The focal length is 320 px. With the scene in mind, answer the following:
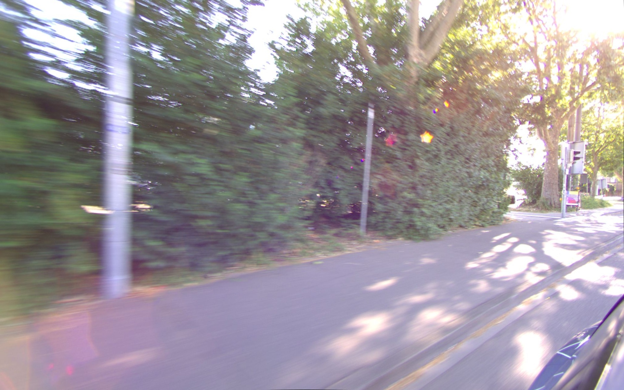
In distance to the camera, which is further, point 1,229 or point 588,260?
point 588,260

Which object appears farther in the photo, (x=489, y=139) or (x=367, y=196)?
(x=489, y=139)

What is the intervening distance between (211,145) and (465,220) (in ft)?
26.5

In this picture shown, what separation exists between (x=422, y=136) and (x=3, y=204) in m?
7.84

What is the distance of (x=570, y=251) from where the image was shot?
21.9ft

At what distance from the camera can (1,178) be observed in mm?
3226

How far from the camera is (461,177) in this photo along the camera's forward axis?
9.57m

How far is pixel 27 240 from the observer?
3.85m

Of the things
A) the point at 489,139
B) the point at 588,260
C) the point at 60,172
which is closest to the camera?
the point at 60,172

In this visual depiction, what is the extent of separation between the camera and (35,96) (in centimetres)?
412

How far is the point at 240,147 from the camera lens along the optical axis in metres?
4.51

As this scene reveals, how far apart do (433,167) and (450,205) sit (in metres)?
1.24

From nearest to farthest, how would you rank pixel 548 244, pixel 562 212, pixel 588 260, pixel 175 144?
pixel 175 144 < pixel 588 260 < pixel 548 244 < pixel 562 212

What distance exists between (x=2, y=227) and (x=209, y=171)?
277 centimetres

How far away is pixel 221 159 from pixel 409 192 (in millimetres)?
4561

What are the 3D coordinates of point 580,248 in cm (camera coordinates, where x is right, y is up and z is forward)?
(593, -120, 701)

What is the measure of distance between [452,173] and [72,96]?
869 centimetres

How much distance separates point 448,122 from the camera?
327 inches

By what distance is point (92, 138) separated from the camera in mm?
5062

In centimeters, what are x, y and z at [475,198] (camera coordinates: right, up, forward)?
(537, -22, 1033)

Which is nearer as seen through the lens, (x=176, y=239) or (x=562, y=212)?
(x=176, y=239)

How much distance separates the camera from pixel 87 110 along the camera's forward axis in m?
4.11

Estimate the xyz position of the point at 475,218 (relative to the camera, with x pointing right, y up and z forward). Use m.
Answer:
(5.36, -0.85, 10.32)
